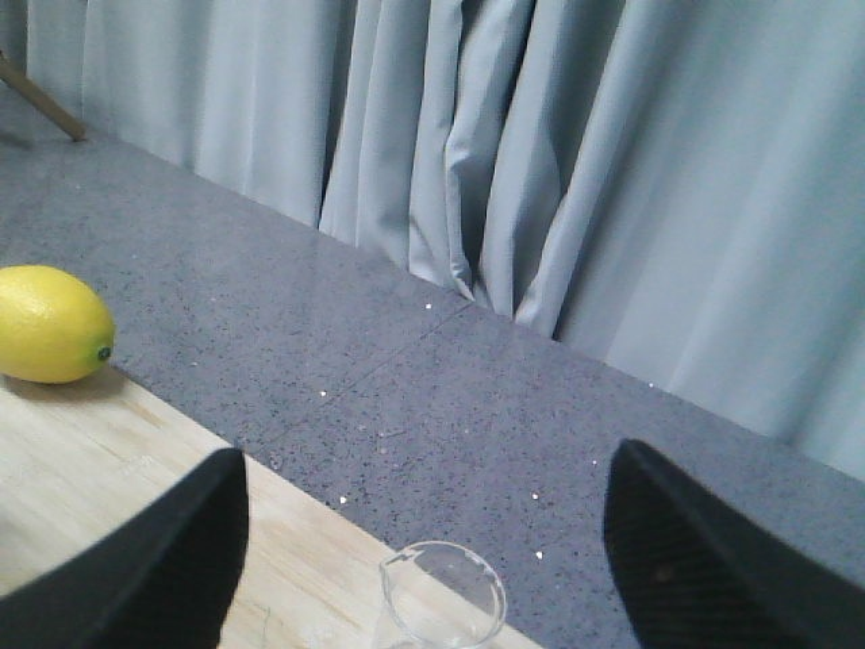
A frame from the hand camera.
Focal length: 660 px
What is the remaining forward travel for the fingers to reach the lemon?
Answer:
9.6 inches.
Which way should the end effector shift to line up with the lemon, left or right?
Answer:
I'd say left.
